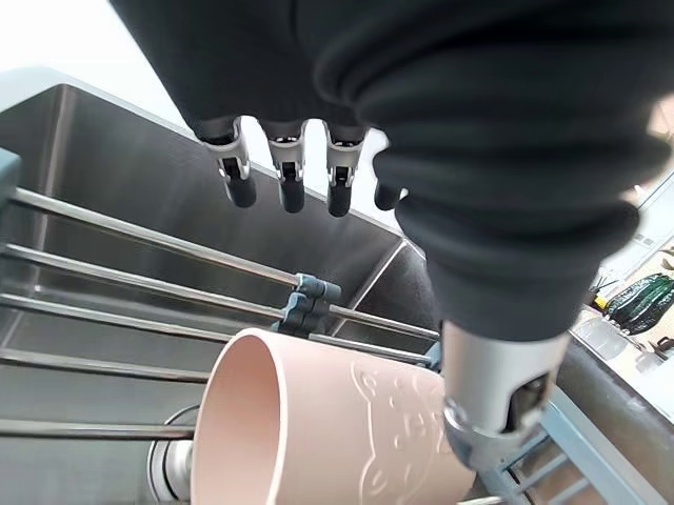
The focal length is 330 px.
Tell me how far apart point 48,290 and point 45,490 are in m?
0.21

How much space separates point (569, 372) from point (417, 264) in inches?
11.33

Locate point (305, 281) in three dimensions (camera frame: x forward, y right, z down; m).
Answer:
(0.185, -0.022, 0.006)

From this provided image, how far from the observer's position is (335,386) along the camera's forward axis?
10.2 centimetres

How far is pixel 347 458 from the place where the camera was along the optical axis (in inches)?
3.65

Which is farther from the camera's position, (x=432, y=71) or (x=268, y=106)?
(x=268, y=106)

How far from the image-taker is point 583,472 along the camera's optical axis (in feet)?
0.67

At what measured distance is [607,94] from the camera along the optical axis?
0.04 meters

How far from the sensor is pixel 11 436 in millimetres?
129

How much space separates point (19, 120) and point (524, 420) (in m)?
0.30

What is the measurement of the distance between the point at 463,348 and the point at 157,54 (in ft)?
0.28

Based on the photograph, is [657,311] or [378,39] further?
[657,311]

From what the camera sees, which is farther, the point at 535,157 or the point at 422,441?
the point at 422,441

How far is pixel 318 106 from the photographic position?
100 millimetres

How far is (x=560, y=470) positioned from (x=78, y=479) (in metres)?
0.32

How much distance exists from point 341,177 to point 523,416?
0.13m

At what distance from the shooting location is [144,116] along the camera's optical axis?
25.1 cm

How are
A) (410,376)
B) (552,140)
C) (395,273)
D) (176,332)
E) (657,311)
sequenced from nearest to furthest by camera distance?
1. (552,140)
2. (410,376)
3. (176,332)
4. (395,273)
5. (657,311)

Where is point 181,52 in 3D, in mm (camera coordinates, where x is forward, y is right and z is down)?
(69, -34, -46)

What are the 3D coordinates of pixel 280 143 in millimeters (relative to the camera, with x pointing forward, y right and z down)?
(142, -28, -55)

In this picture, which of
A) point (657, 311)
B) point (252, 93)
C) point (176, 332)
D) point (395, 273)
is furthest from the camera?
point (657, 311)

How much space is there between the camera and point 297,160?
159mm

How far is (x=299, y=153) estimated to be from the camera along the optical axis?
15.4cm
